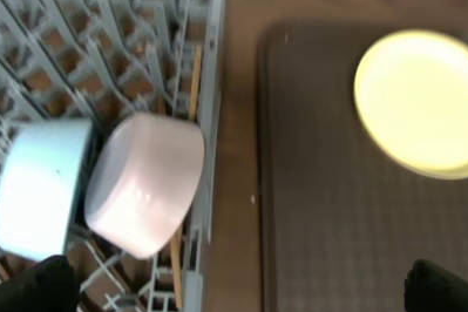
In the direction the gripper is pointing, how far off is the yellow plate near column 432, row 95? about 362 mm
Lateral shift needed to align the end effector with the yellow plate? 228 mm right
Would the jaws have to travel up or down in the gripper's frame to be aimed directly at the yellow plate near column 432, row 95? down
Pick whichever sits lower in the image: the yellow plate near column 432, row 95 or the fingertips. the fingertips
